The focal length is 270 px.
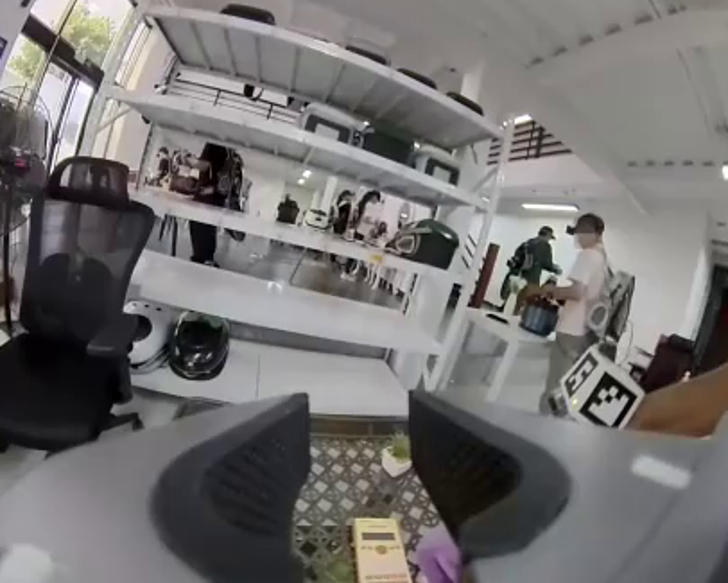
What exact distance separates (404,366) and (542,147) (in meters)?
4.468

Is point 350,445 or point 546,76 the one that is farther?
point 546,76

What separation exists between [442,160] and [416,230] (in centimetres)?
44.6

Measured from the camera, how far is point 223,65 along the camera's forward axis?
1128mm

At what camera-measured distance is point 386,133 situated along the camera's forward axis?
4.111 ft

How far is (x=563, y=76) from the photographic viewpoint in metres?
1.403

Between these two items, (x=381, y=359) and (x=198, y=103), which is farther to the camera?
(x=381, y=359)

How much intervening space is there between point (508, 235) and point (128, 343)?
6.295 meters

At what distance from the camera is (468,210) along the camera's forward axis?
1.728 metres

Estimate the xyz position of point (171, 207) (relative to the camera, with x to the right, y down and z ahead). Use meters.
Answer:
(-0.781, -0.329, 0.909)

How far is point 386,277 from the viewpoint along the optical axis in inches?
185.86

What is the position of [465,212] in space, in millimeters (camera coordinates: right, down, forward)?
(694, -527, 1729)

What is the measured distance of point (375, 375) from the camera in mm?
1879

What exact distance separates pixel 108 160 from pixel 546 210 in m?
6.048

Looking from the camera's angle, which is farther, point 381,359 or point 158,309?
point 381,359

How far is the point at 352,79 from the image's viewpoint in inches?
44.03

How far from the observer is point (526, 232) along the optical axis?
16.571ft

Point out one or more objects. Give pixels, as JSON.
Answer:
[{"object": "calculator", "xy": [379, 564]}]
